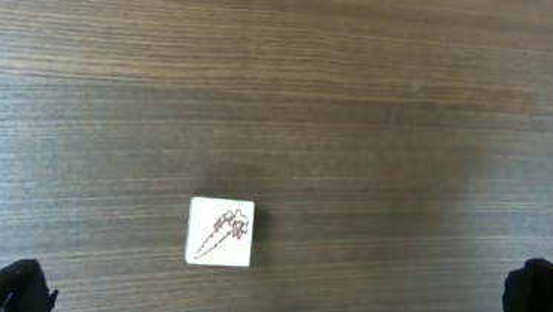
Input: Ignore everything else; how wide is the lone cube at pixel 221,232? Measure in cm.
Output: 3.0
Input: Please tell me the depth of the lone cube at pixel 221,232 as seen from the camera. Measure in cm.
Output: 22.3
